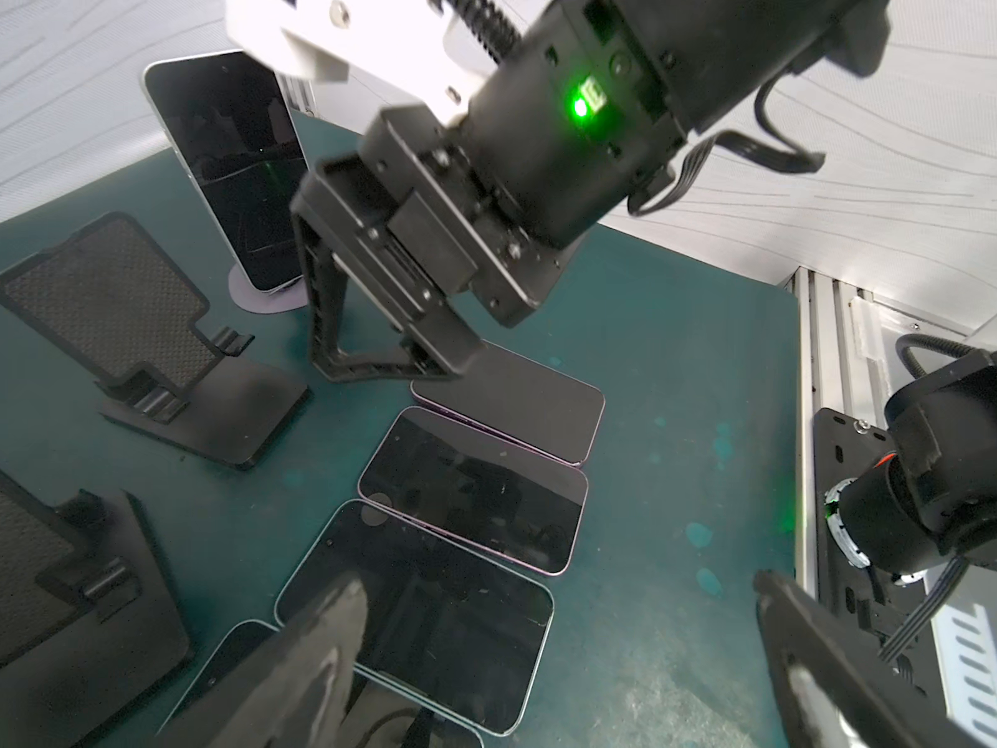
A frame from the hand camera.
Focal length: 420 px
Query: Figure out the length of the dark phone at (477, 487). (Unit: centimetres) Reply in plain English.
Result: It comes to about 14.9 centimeters.
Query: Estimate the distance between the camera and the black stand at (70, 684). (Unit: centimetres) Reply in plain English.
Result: Close to 20.1 centimeters.
